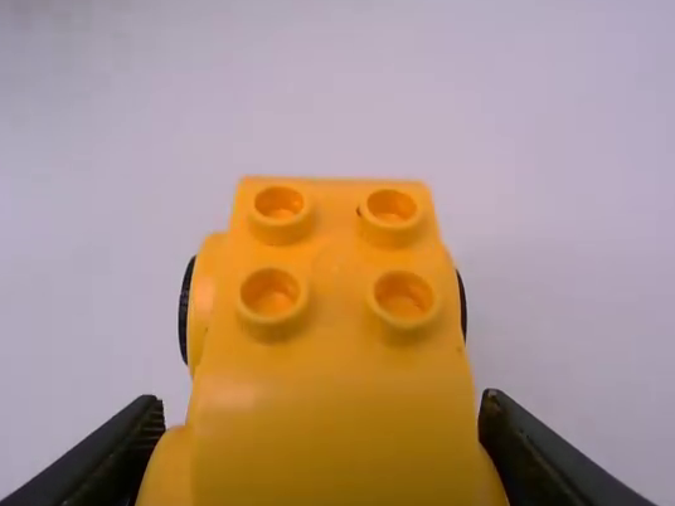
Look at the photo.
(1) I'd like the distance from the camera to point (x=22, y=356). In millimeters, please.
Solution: 173 mm
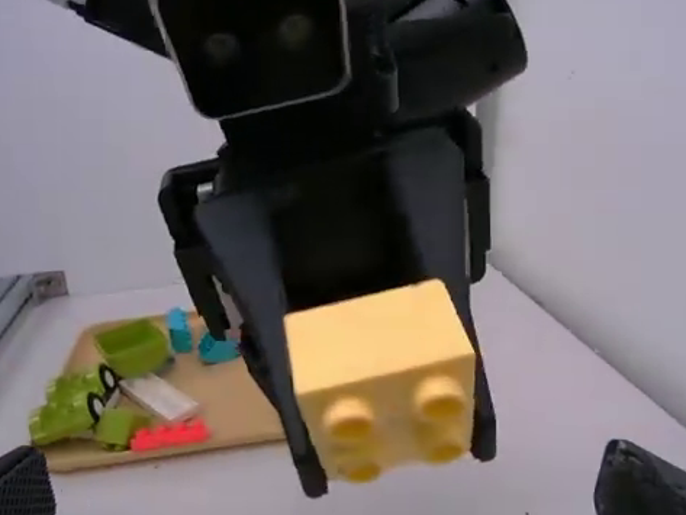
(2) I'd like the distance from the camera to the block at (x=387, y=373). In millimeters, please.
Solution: 101 mm
